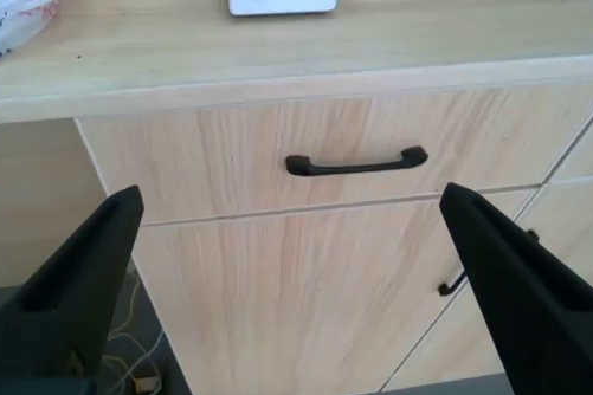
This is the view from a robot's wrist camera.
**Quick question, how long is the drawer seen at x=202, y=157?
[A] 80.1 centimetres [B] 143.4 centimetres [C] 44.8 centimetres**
[C]

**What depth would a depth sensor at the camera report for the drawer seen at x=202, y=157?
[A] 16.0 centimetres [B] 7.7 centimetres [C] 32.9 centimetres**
[C]

